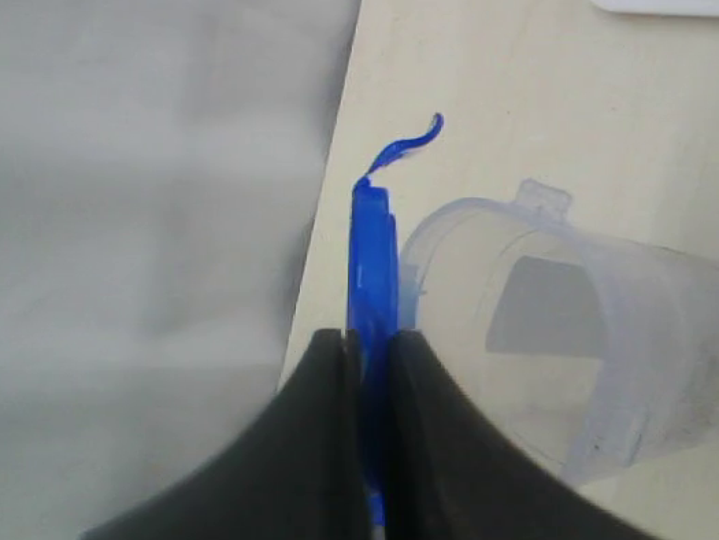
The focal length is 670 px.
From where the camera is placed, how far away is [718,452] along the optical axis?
0.290m

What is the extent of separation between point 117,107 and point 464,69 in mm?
220

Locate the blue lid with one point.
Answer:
(374, 241)

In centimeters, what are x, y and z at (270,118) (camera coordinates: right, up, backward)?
(-6.5, 11.1, -49.3)

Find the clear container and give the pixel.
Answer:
(629, 347)

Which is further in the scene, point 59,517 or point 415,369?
point 59,517

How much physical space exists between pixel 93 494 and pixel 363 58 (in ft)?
1.192

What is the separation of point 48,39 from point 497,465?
0.404m

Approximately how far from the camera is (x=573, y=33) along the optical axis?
1.162 feet

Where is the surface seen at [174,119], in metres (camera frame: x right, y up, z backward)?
(-0.123, 0.100, -0.450)

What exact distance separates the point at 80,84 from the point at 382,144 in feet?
0.644

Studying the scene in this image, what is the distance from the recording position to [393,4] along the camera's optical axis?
46.8 centimetres

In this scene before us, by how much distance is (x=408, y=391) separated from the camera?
98mm

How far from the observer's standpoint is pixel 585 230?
1.127 ft

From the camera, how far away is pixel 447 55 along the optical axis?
0.426m

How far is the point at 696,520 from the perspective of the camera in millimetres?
297

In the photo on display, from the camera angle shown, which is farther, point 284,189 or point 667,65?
point 284,189

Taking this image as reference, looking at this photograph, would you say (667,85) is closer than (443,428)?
No

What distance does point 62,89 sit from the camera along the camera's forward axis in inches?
15.96
